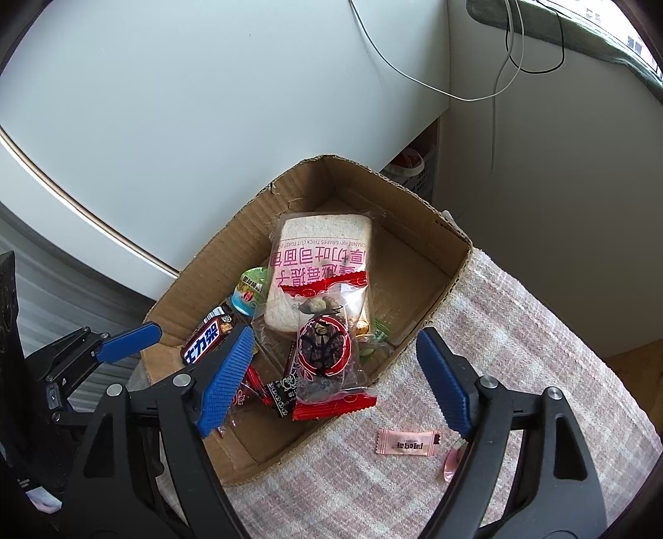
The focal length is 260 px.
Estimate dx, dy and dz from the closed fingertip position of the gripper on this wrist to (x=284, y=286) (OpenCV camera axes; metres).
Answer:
(-0.032, -0.021, 0.031)

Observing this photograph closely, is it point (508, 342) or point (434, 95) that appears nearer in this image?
point (508, 342)

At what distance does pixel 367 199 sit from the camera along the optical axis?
0.759ft

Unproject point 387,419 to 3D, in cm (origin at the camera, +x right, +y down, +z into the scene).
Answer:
(4.3, 12.4, 17.0)

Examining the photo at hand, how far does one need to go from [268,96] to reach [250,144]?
0.177ft

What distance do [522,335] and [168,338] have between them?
0.34 metres

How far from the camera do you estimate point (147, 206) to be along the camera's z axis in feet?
0.61

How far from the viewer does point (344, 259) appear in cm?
18.2

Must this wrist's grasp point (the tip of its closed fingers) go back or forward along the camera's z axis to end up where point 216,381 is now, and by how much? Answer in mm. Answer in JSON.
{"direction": "back", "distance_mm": 57}

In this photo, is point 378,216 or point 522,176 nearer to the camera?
point 378,216

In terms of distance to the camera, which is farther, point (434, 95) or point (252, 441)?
point (434, 95)

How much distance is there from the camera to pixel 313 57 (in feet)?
0.69

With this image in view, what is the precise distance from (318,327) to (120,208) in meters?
0.20

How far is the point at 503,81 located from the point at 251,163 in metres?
0.48

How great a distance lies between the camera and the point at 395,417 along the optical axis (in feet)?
0.56

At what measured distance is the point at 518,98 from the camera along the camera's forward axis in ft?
1.03

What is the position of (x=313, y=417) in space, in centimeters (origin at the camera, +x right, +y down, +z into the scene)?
(-1.2, 9.2, 13.0)

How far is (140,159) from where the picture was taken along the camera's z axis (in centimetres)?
15.7

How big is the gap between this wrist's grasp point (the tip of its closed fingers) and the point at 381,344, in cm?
8.0

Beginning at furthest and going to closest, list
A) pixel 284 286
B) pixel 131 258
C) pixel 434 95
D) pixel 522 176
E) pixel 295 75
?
pixel 522 176
pixel 434 95
pixel 295 75
pixel 131 258
pixel 284 286

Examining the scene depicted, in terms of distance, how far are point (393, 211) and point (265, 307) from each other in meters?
0.13

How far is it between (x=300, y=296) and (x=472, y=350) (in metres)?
0.14

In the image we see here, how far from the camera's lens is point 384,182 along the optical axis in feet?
0.62

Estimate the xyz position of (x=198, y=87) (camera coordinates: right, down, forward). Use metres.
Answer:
(-0.114, -0.149, 0.157)

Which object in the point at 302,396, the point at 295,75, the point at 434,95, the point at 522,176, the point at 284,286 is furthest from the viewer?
the point at 522,176

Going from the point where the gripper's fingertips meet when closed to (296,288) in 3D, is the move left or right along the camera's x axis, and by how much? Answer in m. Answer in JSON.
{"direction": "left", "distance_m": 0.024}

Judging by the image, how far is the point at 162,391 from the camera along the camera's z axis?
0.06 meters
